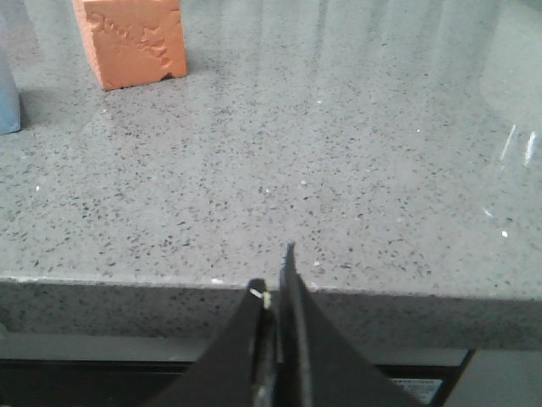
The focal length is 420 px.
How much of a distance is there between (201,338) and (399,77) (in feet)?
0.823

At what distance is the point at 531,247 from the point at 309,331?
0.149 m

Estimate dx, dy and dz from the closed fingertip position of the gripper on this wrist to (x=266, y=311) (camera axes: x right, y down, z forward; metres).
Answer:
(-0.003, -0.005, -0.021)

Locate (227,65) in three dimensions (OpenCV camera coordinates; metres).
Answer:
(-0.033, -0.104, 0.342)

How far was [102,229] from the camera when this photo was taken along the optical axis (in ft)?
0.620

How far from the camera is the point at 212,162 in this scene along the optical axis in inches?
9.15

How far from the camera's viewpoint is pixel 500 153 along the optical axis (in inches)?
9.67

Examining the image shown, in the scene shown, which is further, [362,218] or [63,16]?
[63,16]

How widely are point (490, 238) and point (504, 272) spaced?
2.0 cm

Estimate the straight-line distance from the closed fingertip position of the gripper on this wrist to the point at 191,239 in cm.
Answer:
7.9

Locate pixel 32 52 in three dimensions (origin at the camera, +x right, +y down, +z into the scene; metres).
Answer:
(-0.198, -0.118, 0.354)

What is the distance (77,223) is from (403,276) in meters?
0.145

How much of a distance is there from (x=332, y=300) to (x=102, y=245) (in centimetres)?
10.0

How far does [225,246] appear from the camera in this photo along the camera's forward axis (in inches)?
7.17

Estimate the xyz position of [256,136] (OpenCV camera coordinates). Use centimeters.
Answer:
(-0.7, -3.5, 25.6)

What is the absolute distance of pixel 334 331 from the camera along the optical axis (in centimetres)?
8.4

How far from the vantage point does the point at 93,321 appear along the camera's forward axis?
17.7 centimetres

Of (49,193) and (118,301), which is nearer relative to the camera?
(118,301)

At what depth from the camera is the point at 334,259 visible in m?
0.178

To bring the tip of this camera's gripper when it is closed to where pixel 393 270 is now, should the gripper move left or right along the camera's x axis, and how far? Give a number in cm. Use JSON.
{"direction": "right", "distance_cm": 4.9}

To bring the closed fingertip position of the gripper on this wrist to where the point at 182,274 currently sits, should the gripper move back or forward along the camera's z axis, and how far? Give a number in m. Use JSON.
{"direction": "forward", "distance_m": 0.053}

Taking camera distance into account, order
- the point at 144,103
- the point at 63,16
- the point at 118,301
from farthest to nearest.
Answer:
the point at 63,16, the point at 144,103, the point at 118,301

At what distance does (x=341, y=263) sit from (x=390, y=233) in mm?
31

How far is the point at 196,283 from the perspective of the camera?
0.547 ft

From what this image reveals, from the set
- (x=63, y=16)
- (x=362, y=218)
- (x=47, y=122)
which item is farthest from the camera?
(x=63, y=16)

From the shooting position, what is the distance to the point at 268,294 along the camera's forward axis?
102 mm
